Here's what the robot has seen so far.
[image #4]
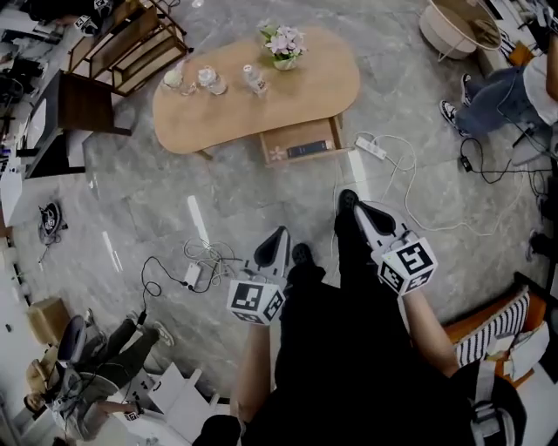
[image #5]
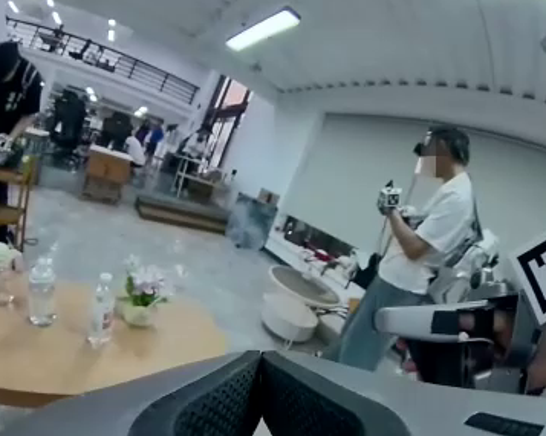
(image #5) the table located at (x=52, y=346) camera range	0.40 m
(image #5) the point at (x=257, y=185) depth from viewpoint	4.29 m
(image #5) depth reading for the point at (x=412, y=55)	1.97 m
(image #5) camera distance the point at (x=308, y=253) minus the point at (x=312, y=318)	1.49 m
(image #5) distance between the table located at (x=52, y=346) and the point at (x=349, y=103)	3.82 m
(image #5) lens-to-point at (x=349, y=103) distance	3.17 m
